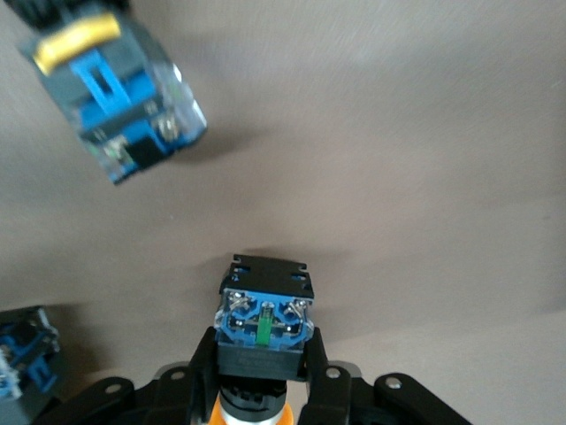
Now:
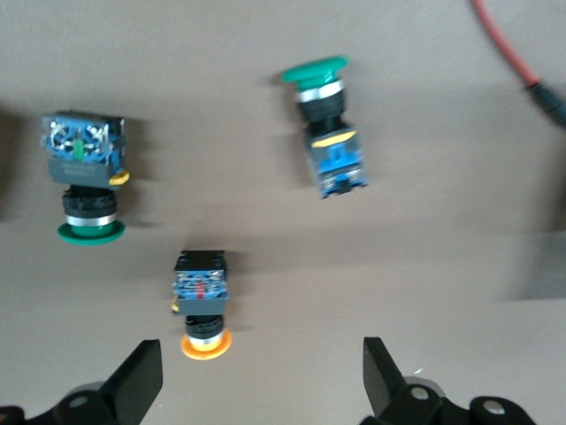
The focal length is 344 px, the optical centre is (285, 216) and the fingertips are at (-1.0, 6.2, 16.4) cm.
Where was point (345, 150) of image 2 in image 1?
[113, 73]
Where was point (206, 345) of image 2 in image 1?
out of view
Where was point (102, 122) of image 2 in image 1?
out of view
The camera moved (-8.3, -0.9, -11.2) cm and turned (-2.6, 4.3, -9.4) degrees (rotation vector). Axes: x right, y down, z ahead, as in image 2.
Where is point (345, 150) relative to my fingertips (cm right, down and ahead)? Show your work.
Match in image 1: (113, 73)
Lens distortion: small
Without the rotation = (113, 73) rotated by (2.6, -4.3, 9.4) degrees = (104, 18)
Disparity in x = 104 - 345 = -241 px
Pixels from centre = 104 - 285 = -181 px
Depth = (focal length * move right - pixels from centre * move ahead) / disparity = (344 * (-8.3) - (-181) * (-11.2)) / (-241) = (-2855.2 - 2027.2) / (-241) = -4882.4 / (-241) = 20.3 cm
Right of the camera = (x - centre x) * depth / focal length = (345 - 285) * 20.3 / 344 = 3.5 cm
Down from the camera = (y - centre y) * depth / focal length = (150 - 216) * 20.3 / 344 = -3.9 cm
From the fingertips = (right, down, depth) - fingertips = (3.5, -3.9, 20.3) - (-1.0, 6.2, 16.4) = (4.5, -10.1, 3.9) cm
Would the fingertips close on that exact spot? no
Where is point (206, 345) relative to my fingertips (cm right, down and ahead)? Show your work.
Match in image 1: out of view, so can't triangulate
Depth ~ 26.0 cm
Right of the camera = (x - centre x) * depth / focal length = (206 - 285) * 26.0 / 344 = -6.0 cm
Down from the camera = (y - centre y) * depth / focal length = (345 - 216) * 26.0 / 344 = 9.8 cm
From the fingertips = (right, down, depth) - fingertips = (-6.0, 9.8, 26.0) - (-1.0, 6.2, 16.4) = (-5.0, 3.6, 9.6) cm
Would the fingertips close on that exact spot? no
